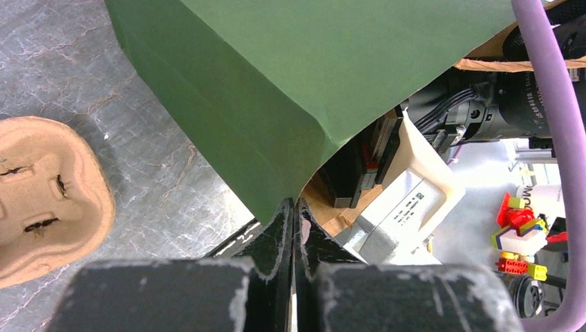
Operator: What is the fingertip distance to the brown pulp cup carrier? Answer in a sentence.
Robot: From the end effector fingertips to the brown pulp cup carrier it is 0.213 meters.
